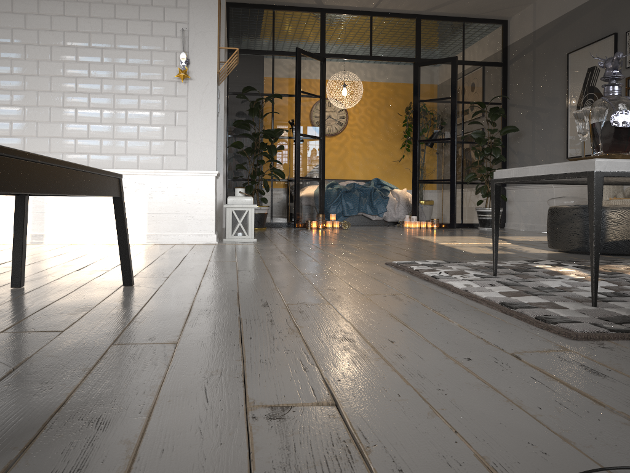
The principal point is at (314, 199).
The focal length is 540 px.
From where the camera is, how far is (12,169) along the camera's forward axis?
1.10 meters

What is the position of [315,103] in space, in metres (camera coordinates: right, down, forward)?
(0.01, -1.28, 7.28)

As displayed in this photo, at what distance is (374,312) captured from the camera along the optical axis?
5.75 feet

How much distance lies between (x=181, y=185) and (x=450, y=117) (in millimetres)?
4202

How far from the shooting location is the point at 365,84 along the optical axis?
1026cm

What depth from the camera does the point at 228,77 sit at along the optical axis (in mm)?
7246

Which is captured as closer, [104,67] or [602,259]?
[602,259]

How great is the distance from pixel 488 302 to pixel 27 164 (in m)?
1.48

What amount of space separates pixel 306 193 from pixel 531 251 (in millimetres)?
3551

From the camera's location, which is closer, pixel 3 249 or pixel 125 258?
pixel 125 258

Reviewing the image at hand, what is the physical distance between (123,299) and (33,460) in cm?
123

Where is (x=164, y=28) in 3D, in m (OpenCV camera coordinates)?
(-1.22, -1.38, 4.40)

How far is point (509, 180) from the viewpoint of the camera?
2347 mm

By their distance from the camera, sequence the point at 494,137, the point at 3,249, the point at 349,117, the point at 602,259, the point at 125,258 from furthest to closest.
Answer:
the point at 349,117 > the point at 494,137 > the point at 3,249 > the point at 602,259 > the point at 125,258

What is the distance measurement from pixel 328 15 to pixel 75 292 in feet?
20.4

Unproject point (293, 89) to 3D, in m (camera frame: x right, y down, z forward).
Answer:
(-0.30, -1.49, 7.39)

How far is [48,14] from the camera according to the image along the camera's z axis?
4.27 m

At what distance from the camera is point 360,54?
24.7ft

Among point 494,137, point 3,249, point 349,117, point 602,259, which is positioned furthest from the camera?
point 349,117

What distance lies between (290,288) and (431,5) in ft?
20.1

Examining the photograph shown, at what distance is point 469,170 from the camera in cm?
776

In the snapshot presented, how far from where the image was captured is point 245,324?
1.58 meters

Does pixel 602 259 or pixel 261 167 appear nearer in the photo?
pixel 602 259
